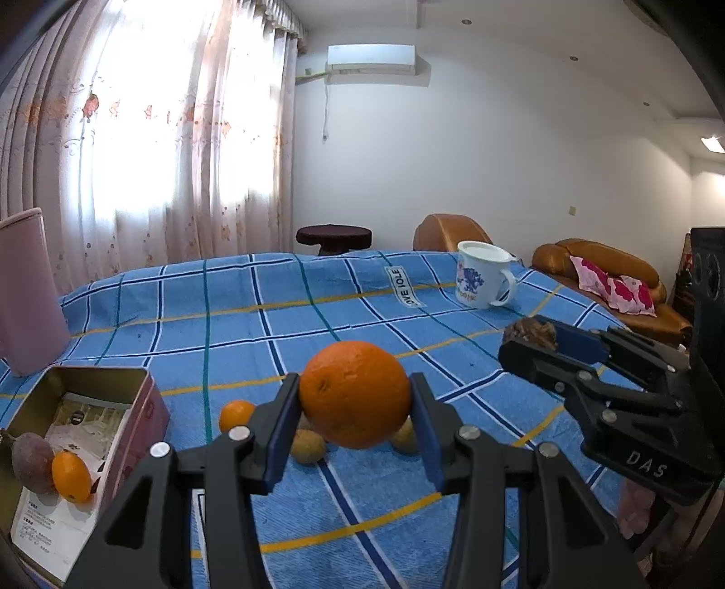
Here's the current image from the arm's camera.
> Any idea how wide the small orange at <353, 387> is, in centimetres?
Probably around 4.3cm.
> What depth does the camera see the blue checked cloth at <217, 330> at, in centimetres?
It's about 32.7cm away.
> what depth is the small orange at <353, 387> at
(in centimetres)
Depth: 9.6cm.
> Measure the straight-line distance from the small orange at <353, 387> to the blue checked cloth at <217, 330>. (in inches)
11.4in or so.
